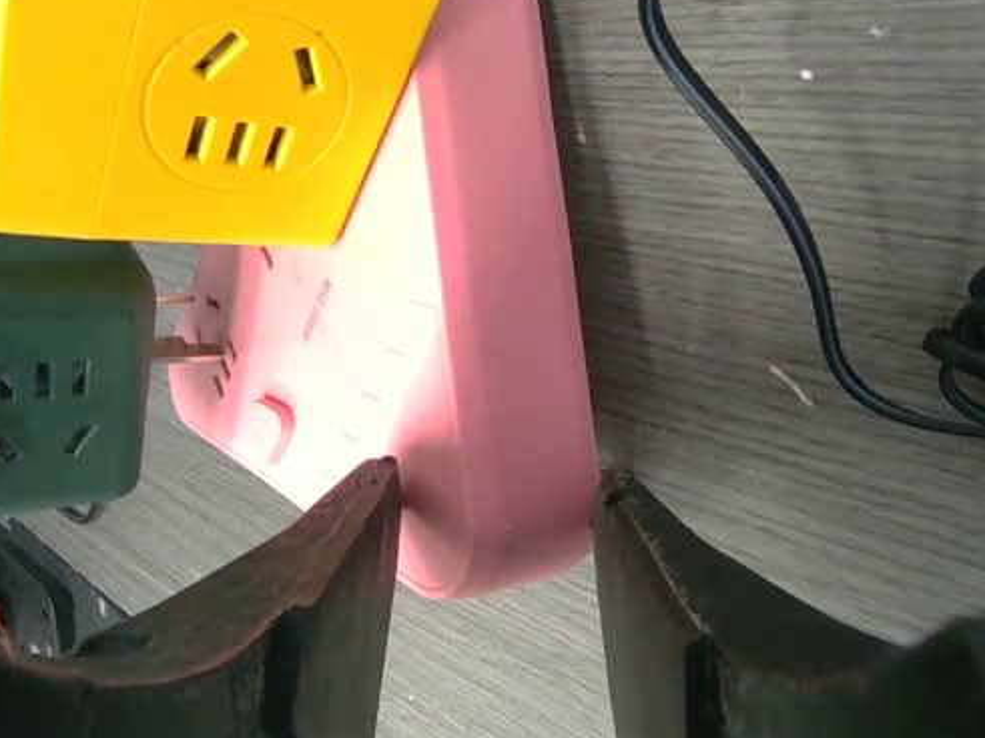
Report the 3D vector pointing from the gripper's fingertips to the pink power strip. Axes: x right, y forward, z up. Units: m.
(-0.016, -0.002, 0.026)
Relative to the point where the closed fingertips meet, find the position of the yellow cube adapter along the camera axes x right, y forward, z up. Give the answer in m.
(-0.042, -0.034, 0.065)
